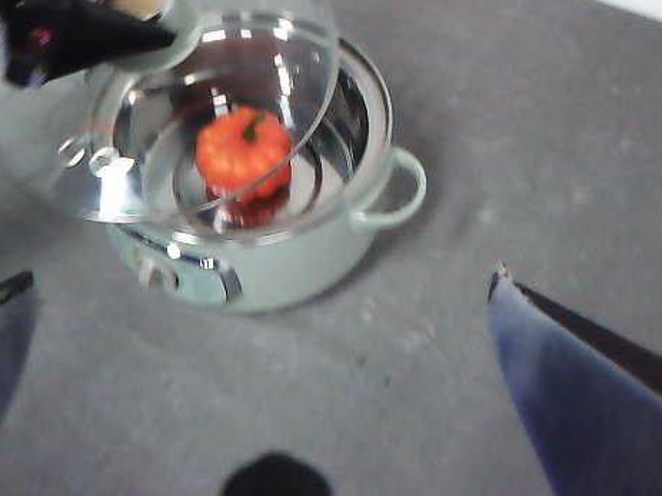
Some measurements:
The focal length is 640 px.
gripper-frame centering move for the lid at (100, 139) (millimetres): left 127, down 90
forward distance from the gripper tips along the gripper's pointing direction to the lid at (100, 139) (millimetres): 359
